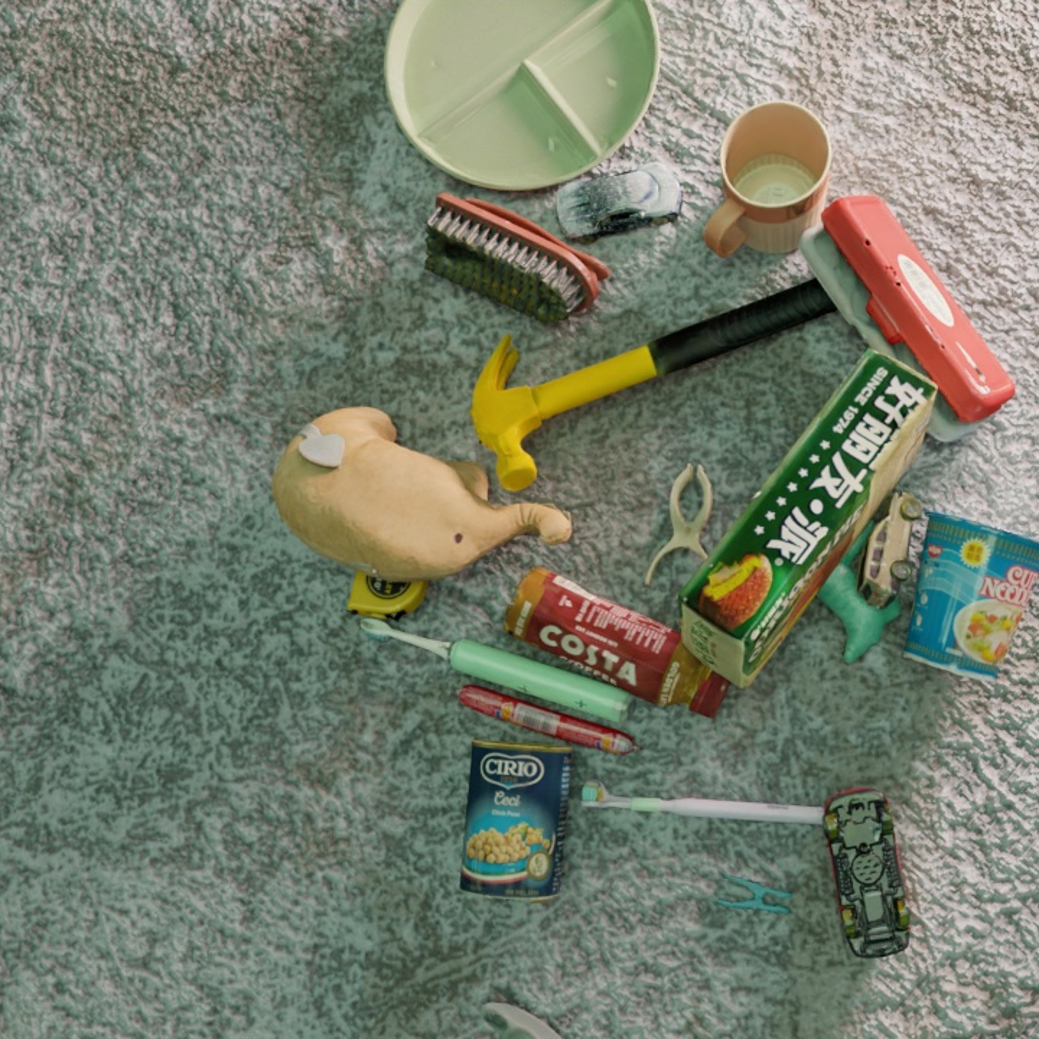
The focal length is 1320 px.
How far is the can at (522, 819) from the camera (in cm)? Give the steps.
Edges: (521, 743), (507, 898)
Physical size across the line of sight ≈ 11.5 cm
Size in pixels = √((521 − 507)² + (898 − 743)²) = 156 px
Depth = focal length × physical size / size in pixels = 1320 × 11.5 / 156 = 97.3 cm
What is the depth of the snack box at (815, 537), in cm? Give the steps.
Edges: (914, 371), (700, 660)
Physical size across the line of sight ≈ 25.9 cm
Size in pixels = √((914 − 700)² + (660 − 371)²) = 360 px
Depth = focal length × physical size / size in pixels = 1320 × 25.9 / 360 = 95.0 cm
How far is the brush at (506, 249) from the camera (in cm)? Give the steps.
Edges: (427, 223), (596, 298)
Physical size across the line of sight ≈ 14.8 cm
Size in pixels = √((596 − 427)² + (298 − 223)²) = 185 px
Depth = focal length × physical size / size in pixels = 1320 × 14.8 / 185 = 105.6 cm
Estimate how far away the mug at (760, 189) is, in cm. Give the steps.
Edges: (768, 102), (769, 254)
Physical size across the line of sight ≈ 11.8 cm
Size in pixels = √((769 − 768)² + (254 − 102)²) = 152 px
Depth = focal length × physical size / size in pixels = 1320 × 11.8 / 152 = 102.5 cm
